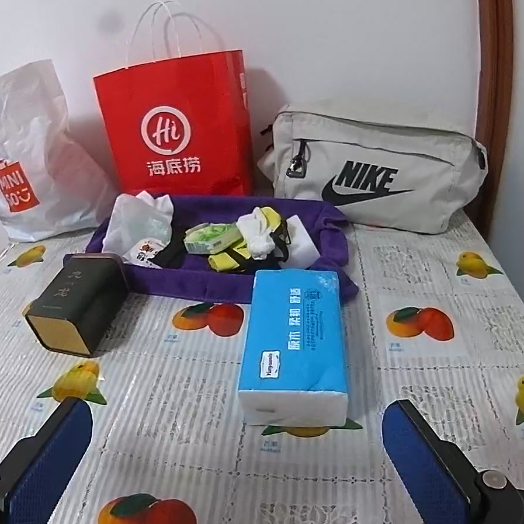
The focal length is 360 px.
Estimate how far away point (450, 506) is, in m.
0.063
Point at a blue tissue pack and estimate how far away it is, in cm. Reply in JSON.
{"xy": [295, 335], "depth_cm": 30.4}
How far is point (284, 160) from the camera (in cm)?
56.0
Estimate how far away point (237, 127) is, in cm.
52.5
